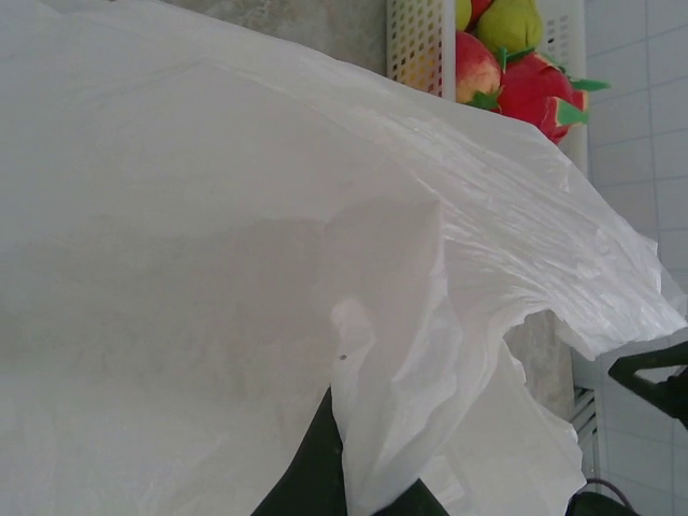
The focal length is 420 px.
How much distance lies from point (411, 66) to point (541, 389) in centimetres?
50.7

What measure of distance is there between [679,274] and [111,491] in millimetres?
776

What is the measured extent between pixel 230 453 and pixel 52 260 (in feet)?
0.500

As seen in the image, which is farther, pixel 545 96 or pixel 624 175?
pixel 624 175

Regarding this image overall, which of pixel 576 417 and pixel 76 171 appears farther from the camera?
pixel 576 417

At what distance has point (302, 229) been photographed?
0.274 m

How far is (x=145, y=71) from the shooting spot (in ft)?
0.833

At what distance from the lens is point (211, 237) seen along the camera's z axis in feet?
0.880

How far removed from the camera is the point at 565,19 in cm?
47.8

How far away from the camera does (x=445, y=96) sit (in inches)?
12.35

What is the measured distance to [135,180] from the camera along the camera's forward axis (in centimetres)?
25.2

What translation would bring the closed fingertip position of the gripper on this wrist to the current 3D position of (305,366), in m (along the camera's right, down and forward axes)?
(-0.026, 0.037, 0.183)

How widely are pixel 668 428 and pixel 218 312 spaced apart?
78.1cm

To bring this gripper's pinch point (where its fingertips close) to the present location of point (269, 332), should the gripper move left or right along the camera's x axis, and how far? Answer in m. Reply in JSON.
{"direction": "left", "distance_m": 0.050}

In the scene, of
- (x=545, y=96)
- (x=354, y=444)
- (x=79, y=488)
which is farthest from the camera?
(x=545, y=96)

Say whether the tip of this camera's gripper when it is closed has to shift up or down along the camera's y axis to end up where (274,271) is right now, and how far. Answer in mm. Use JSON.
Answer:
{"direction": "up", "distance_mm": 25}

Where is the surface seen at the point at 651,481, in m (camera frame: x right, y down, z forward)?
(0.531, 0.379, 0.716)

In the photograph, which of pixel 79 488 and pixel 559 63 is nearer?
pixel 79 488

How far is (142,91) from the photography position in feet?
0.830

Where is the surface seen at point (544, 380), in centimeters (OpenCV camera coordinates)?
(30.6, 18.2, 63.6)

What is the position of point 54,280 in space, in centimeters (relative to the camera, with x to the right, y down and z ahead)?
(-15.8, 1.1, 22.9)

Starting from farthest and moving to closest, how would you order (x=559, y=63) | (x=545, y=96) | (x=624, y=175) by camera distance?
(x=624, y=175) > (x=559, y=63) > (x=545, y=96)

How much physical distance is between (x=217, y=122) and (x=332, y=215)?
0.093 metres

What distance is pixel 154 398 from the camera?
0.246 metres

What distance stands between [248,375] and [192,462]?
0.194 ft

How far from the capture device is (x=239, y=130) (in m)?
0.263

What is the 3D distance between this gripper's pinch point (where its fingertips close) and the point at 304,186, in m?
0.189
